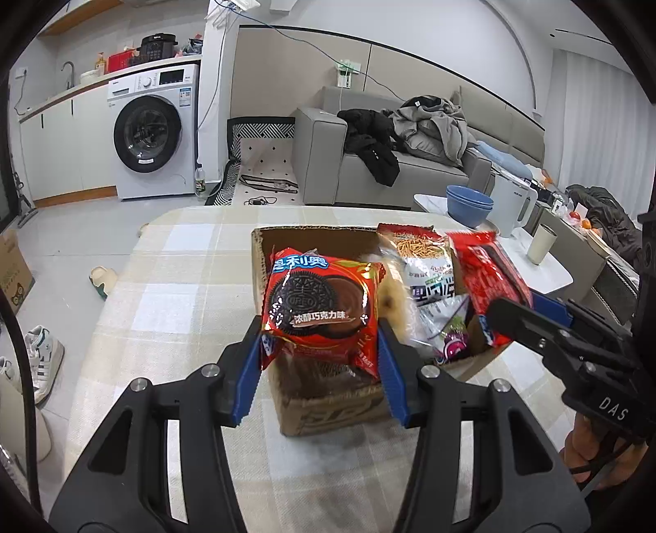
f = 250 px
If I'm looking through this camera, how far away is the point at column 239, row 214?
48.6 cm

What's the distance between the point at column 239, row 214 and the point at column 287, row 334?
43.0 cm

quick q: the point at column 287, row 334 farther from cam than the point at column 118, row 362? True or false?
false

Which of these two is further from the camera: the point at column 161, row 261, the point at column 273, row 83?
the point at column 273, row 83

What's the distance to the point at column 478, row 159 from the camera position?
166.3 cm

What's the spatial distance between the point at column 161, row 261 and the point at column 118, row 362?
18.5 cm

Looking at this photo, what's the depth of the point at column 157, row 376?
20.5 cm

